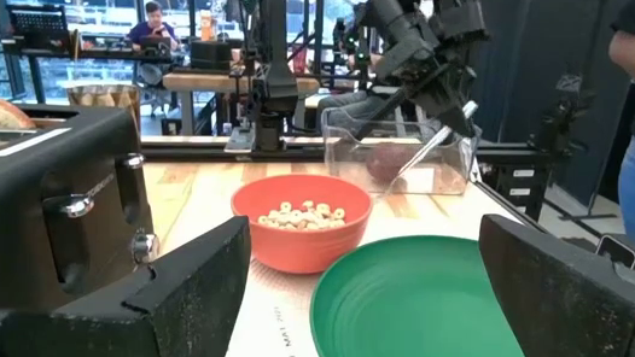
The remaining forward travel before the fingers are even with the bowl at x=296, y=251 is 22 centimetres.
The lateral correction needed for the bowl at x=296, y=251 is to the left.
